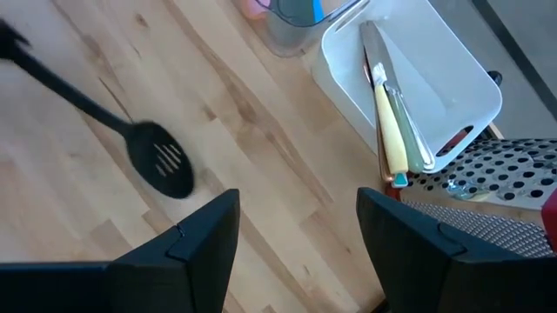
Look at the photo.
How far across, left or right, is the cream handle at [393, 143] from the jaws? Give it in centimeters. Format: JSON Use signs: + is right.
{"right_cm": 11.2}
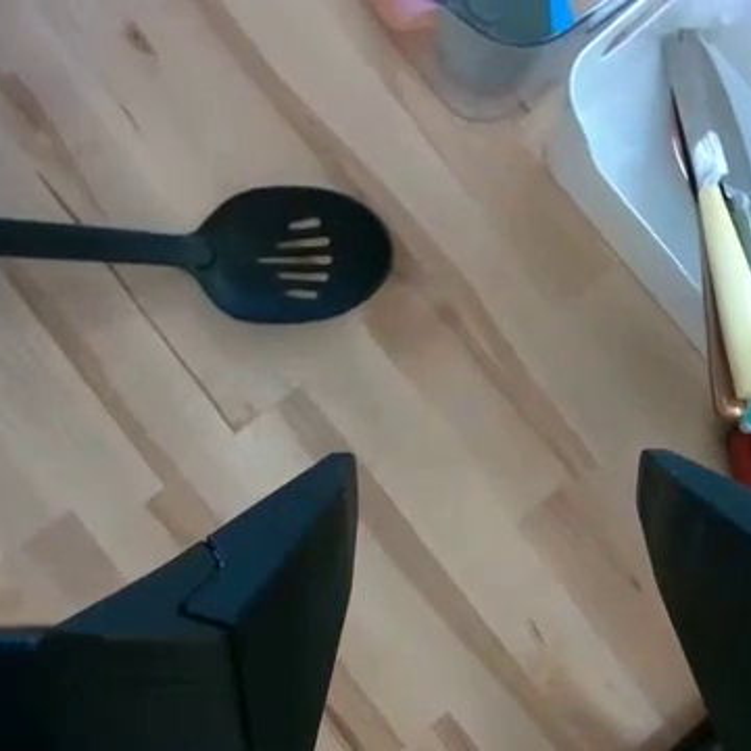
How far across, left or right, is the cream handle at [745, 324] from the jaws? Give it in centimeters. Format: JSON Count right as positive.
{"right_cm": 12.0}
